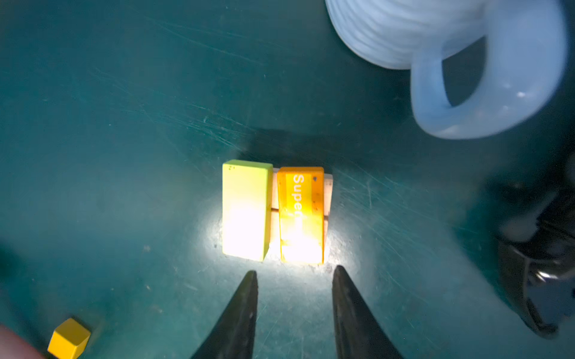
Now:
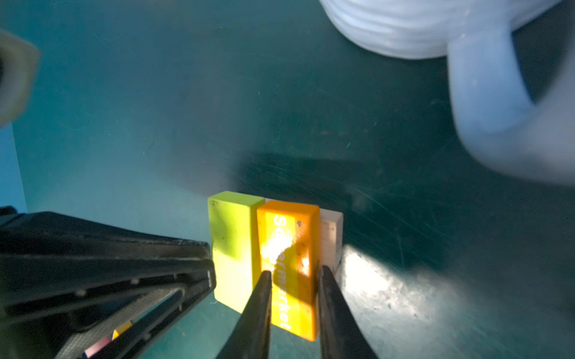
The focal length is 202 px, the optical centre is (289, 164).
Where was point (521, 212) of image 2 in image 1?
[435, 167]
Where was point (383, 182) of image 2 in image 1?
[361, 151]
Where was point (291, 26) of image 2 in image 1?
[298, 24]
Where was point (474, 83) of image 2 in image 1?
[425, 89]
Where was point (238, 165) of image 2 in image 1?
[239, 139]
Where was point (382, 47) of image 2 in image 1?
[372, 57]
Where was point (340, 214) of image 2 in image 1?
[331, 175]
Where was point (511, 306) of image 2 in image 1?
[426, 221]
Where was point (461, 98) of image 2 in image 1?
[418, 97]
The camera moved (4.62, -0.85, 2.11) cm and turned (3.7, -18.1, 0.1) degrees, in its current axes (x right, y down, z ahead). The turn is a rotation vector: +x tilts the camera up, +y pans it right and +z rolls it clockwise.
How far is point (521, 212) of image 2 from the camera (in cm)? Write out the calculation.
In image 1: (435, 167)
Lens distortion: small
With the camera's turn undone = (435, 167) rotated by (-3.7, 18.1, -0.1) degrees = (568, 183)
Shift in x = 568 - 521 = 47 px
Pixels from centre = 568 - 289 = 279 px
Depth = (focal length * move right - pixels from centre * move ahead) / shift = (202 * 4.62 - 279 * 2.11) / 47 = (933.24 - 588.69) / 47 = 344.55 / 47 = 7.3 cm
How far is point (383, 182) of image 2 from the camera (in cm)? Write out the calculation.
In image 1: (361, 151)
Lens distortion: small
With the camera's turn undone = (361, 151) rotated by (-3.7, 18.1, -0.1) degrees = (445, 163)
Shift in x = 445 - 383 = 62 px
Pixels from centre = 445 - 289 = 156 px
Depth = (focal length * move right - pixels from centre * move ahead) / shift = (202 * 4.62 - 156 * 2.11) / 62 = (933.24 - 329.16) / 62 = 604.08 / 62 = 9.7 cm
